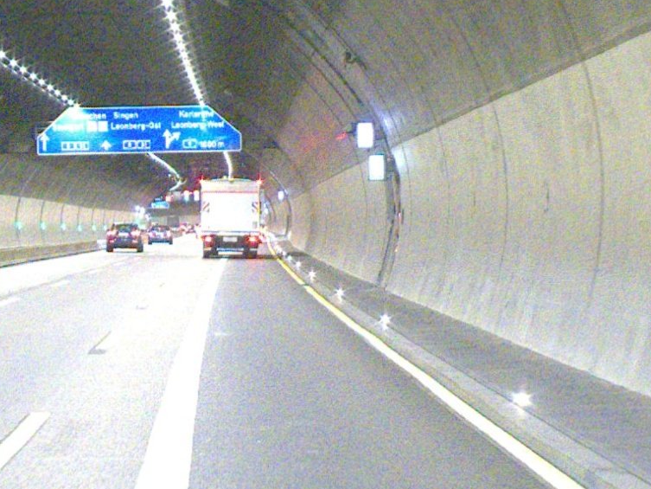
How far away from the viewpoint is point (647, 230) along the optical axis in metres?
27.5

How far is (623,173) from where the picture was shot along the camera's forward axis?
2933 centimetres

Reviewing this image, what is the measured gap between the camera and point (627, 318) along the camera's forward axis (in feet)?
91.2

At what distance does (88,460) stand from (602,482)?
339cm

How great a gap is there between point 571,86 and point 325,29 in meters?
33.3

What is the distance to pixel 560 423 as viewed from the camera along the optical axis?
71.3 feet

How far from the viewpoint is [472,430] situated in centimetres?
2204

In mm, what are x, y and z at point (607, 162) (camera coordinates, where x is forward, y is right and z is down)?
(30709, 2912, -841)

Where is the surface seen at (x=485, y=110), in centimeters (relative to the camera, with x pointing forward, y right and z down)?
(4390, 236, -196)

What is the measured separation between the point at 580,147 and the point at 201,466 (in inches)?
582

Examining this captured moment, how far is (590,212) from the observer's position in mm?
32286

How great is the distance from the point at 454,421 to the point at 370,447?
3.15 m

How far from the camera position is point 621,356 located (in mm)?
27382

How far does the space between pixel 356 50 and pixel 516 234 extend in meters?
23.1

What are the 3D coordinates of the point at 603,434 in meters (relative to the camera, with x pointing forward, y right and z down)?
(20.67, 1.93, 1.31)

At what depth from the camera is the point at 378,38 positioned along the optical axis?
55857 millimetres

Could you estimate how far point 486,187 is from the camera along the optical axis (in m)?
46.4
